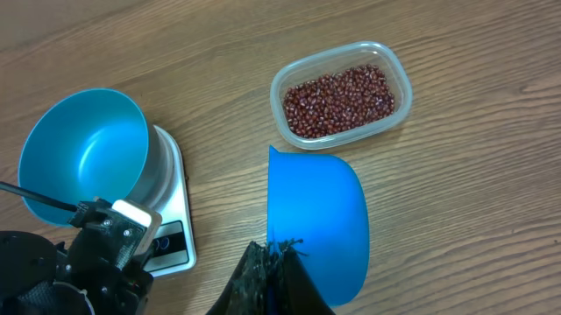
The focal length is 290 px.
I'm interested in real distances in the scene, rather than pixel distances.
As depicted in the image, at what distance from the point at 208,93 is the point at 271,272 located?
40.8cm

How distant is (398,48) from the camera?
1.387 ft

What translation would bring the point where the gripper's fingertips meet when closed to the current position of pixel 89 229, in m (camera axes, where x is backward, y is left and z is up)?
(-0.149, 0.163, -0.029)

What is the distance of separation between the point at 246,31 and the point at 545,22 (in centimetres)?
43.8

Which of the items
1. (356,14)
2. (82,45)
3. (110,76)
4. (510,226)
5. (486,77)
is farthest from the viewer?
(82,45)

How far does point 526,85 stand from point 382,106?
0.689 ft

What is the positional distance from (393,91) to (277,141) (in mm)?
165

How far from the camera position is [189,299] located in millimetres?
361

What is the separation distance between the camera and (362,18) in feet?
1.466

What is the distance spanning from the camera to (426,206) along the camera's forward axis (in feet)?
1.160

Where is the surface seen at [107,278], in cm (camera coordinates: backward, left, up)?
(-24.6, 14.9, -10.8)

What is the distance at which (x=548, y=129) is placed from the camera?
0.359m

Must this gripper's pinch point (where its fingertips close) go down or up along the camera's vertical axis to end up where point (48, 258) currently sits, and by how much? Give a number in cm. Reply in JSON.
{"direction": "down", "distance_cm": 3.1}

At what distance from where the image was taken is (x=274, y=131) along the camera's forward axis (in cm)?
41.2

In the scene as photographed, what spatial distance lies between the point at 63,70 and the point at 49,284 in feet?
1.549

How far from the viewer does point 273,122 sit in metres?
0.416

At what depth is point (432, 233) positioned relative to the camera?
0.344 m

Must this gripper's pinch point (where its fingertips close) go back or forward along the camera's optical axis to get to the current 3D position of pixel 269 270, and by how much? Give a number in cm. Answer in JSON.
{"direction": "back", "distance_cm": 1.9}

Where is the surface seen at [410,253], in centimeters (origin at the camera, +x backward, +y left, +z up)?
(-34.1, -16.0, -11.8)

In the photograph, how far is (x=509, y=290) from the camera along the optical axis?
0.315 metres

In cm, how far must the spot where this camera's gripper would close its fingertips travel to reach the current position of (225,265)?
30.1

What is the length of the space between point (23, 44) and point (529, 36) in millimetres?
854

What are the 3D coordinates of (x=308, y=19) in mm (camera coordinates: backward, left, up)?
(-461, -49, 222)

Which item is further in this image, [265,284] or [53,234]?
[53,234]

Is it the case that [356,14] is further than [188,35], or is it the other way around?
[188,35]

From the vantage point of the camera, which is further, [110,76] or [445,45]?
[110,76]

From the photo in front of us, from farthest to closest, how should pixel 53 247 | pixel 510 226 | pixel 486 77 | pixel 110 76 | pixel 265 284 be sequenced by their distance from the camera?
pixel 110 76, pixel 486 77, pixel 510 226, pixel 53 247, pixel 265 284
